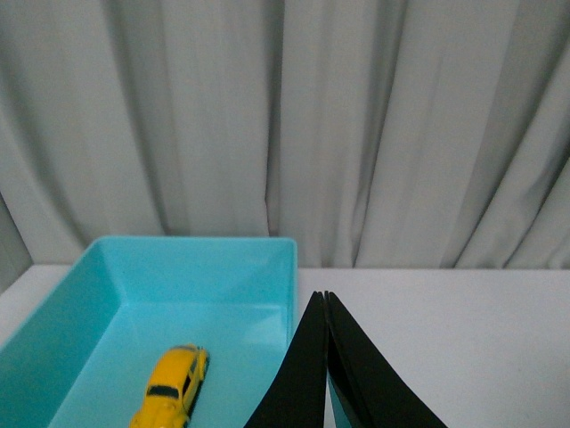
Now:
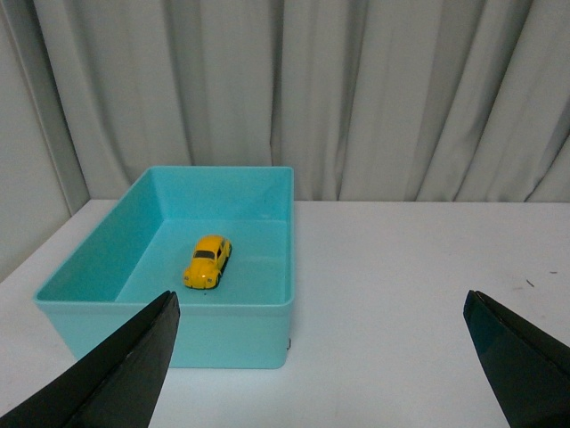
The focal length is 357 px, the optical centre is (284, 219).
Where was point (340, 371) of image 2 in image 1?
hidden
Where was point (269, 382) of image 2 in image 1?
hidden
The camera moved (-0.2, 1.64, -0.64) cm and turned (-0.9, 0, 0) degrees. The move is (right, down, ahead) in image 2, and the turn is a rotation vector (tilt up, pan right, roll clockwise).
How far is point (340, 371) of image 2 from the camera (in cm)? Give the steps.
In image 1: hidden, so can't triangulate
Depth by eye ≈ 37.5 cm
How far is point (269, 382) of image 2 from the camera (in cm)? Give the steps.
In image 1: hidden, so can't triangulate
Depth by eye ≈ 36.4 cm
